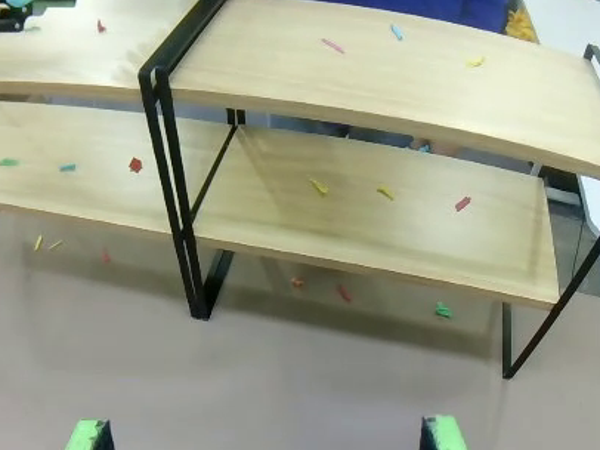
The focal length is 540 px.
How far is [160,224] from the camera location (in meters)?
0.559

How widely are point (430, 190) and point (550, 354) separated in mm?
281

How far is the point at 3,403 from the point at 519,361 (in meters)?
0.637

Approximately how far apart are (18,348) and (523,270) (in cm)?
62.6

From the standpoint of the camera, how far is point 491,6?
0.880 m

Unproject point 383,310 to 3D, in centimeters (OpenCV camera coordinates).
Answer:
(11.0, 10.9, 68.6)

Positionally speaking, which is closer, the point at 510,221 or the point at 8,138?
the point at 510,221

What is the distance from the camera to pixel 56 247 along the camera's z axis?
736 millimetres

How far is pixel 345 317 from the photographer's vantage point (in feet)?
2.218

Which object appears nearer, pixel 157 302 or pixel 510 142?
pixel 510 142

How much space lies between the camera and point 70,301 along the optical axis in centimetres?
67.4

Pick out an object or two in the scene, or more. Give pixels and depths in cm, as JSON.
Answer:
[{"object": "shelves", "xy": [421, 82], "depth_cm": 43.4}]

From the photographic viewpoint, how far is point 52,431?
0.550 m

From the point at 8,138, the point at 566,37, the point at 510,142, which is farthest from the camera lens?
the point at 566,37

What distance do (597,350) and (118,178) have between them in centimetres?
67.2

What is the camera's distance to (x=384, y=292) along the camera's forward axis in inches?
27.74

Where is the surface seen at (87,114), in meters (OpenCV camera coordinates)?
(-0.291, -0.159, 0.692)

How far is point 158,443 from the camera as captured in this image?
55.2 cm
